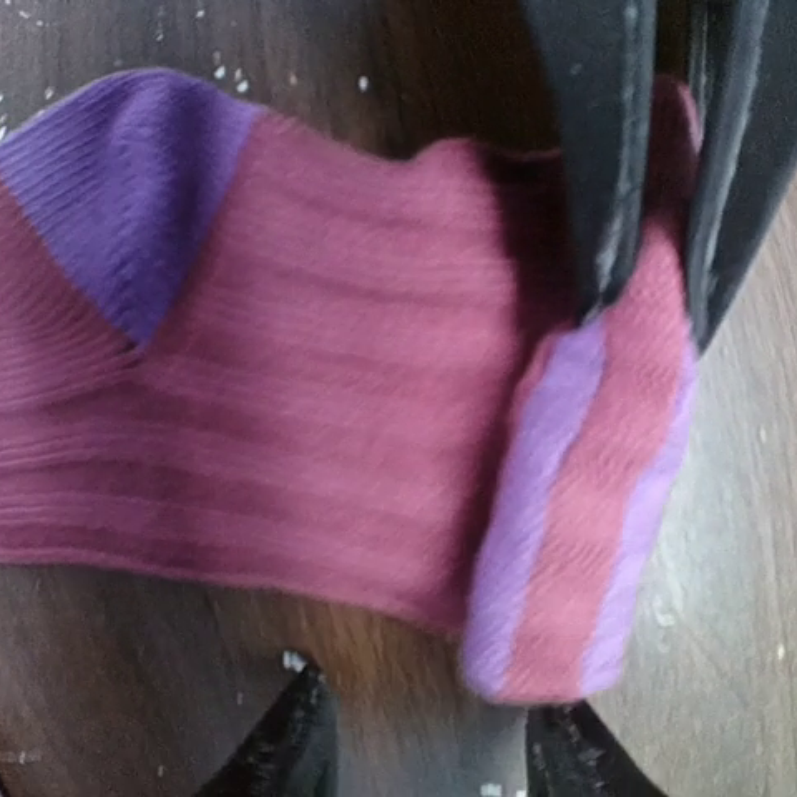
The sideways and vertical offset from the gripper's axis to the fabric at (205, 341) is 1.5 inches left and 2.4 inches up.
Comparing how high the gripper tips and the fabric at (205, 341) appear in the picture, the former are lower.
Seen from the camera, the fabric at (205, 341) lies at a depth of 3.5 inches.
